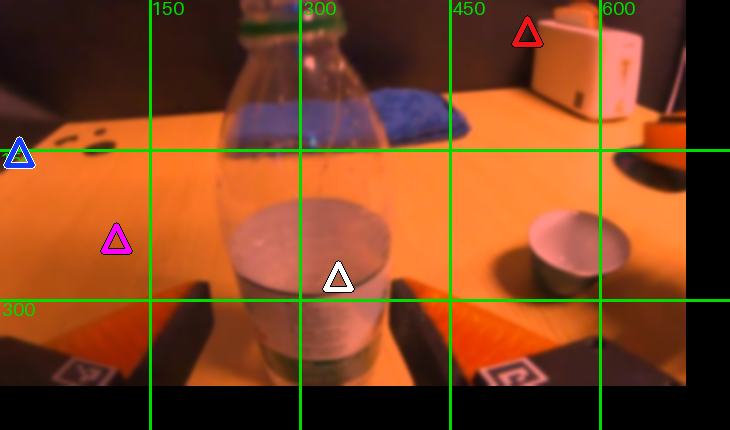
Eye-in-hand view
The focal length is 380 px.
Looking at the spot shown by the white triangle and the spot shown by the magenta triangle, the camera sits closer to the spot shown by the white triangle.
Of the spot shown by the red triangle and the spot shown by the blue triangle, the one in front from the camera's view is the spot shown by the blue triangle.
